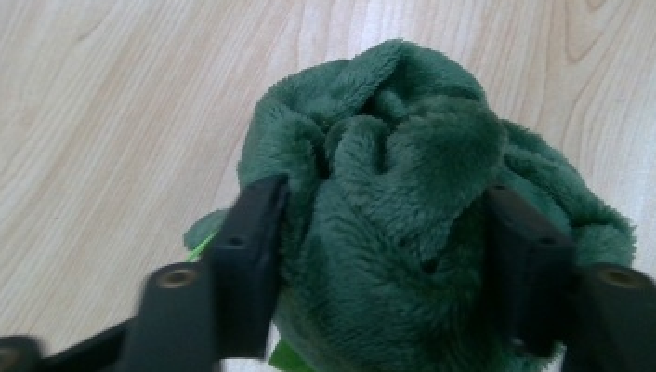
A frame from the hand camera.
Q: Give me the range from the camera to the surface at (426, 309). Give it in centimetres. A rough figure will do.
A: about 8cm
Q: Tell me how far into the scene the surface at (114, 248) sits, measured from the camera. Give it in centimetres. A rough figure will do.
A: about 18cm
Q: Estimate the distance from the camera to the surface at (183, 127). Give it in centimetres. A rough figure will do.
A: about 19cm
